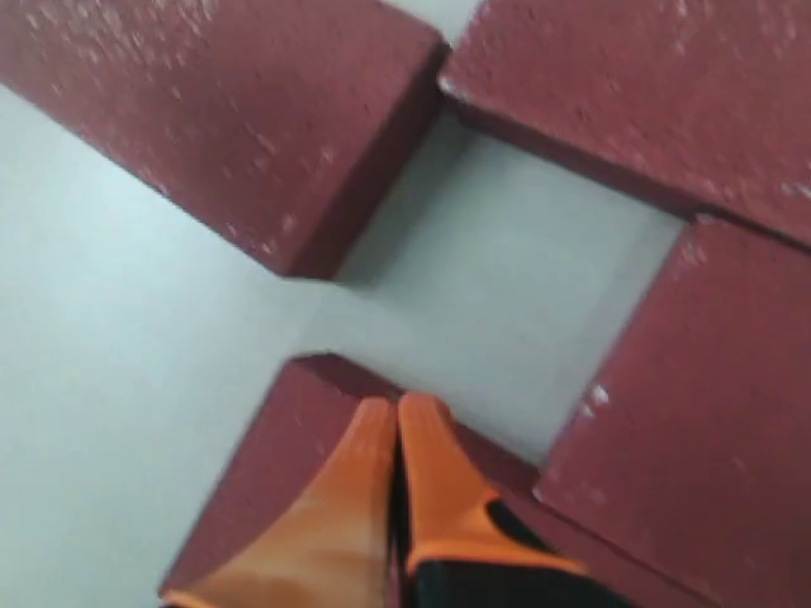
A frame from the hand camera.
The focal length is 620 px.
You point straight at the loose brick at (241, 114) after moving 6 cm to the left and 5 cm up.
